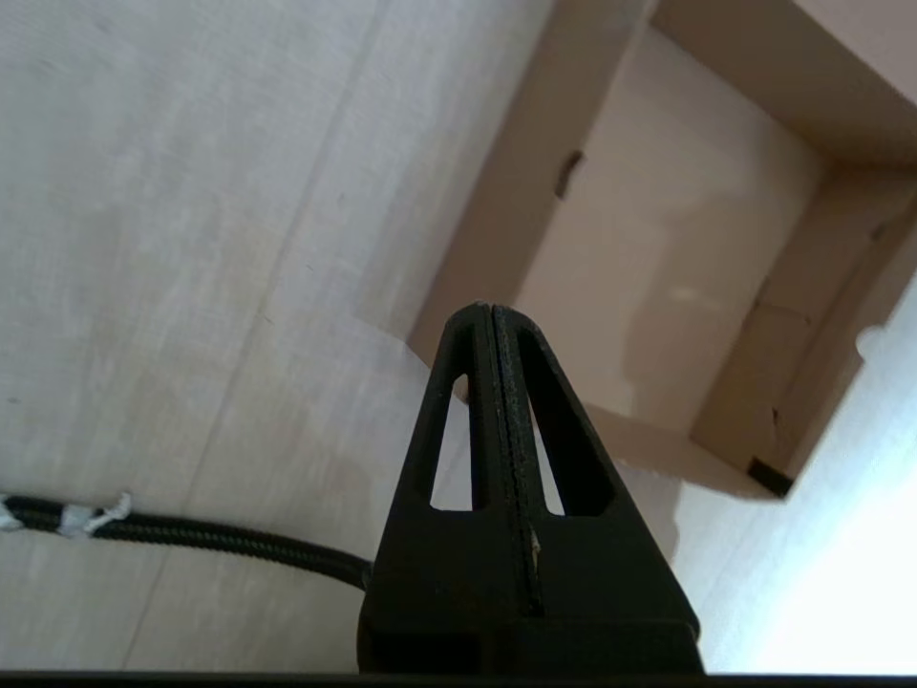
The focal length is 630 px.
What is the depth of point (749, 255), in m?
0.60
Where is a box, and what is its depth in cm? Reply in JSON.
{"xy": [738, 146], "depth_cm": 55.6}
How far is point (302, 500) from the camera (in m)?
0.52
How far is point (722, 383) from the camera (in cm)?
62.9
